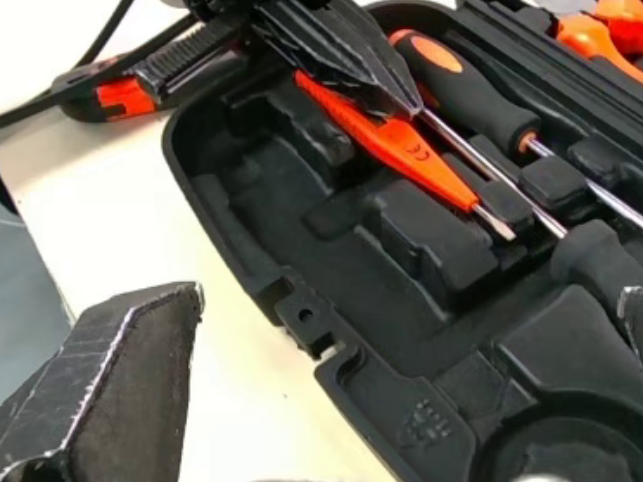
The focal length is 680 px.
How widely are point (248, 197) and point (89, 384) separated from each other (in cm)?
21.4

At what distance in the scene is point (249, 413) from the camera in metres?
0.224

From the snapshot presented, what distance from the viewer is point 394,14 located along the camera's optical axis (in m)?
0.309

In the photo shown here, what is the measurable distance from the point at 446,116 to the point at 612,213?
0.078 meters

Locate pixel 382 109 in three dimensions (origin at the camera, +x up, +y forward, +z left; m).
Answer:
(0.050, 0.265, -0.024)

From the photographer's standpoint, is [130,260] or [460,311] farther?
[130,260]

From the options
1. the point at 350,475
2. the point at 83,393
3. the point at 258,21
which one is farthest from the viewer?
the point at 258,21

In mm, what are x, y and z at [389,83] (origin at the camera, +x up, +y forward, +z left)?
(58, 257, -26)

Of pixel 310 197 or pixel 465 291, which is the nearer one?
pixel 465 291

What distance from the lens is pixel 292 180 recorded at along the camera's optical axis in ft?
0.919

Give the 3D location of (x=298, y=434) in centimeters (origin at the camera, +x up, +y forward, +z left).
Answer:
(-6.2, 21.7, 0.7)

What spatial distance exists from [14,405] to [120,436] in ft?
0.033

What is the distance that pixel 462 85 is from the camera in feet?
0.899

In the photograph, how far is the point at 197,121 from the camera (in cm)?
28.6

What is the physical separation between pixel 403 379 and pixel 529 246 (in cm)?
7.0

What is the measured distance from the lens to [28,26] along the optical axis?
39.9 cm

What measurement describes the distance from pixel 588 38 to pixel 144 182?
194 mm

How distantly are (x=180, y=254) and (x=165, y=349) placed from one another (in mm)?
188

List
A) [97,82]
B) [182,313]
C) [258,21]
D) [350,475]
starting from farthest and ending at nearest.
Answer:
[97,82], [258,21], [350,475], [182,313]

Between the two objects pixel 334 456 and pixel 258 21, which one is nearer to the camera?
pixel 334 456

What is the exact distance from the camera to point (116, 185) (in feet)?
0.996

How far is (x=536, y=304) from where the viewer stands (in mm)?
214

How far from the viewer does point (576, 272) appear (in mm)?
213
